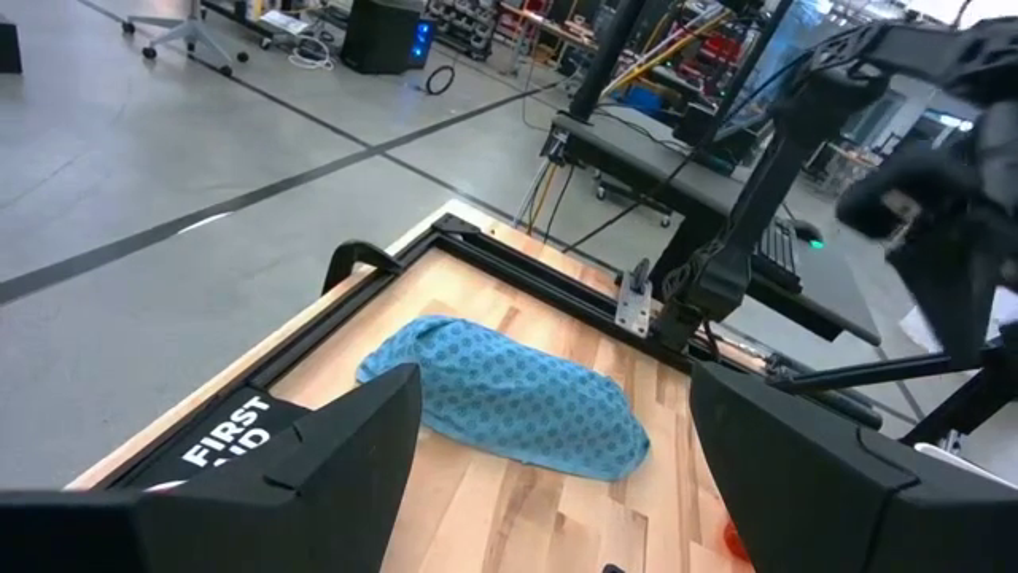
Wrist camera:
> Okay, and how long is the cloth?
about 29.2 cm
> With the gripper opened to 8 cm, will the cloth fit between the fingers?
no
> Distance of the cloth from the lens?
about 48.0 cm
